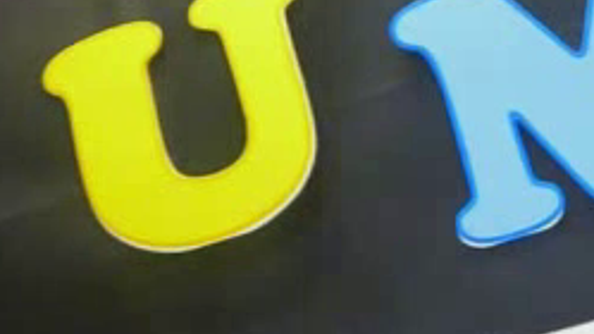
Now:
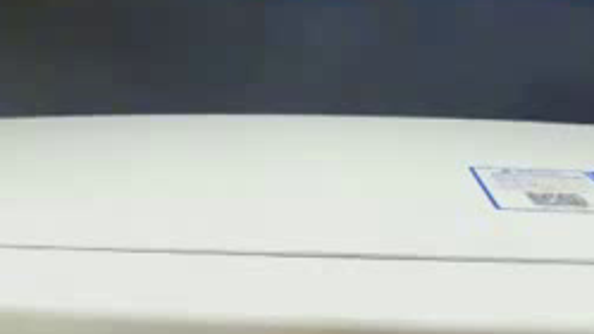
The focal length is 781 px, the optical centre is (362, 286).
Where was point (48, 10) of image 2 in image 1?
[350, 293]
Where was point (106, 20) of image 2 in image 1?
[394, 292]
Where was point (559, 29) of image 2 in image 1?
out of view
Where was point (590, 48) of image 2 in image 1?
out of view
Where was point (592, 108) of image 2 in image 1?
out of view
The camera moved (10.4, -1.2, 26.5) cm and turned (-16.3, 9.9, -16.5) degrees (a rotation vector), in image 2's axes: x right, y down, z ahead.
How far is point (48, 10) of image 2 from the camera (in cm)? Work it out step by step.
Match in image 1: (350, 293)
Lens distortion: too large to triangulate
Depth by eye ~ 48.5 cm
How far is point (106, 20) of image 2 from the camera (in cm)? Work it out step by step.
Match in image 1: (394, 292)
Lens distortion: too large to triangulate
Depth by eye ~ 48.8 cm
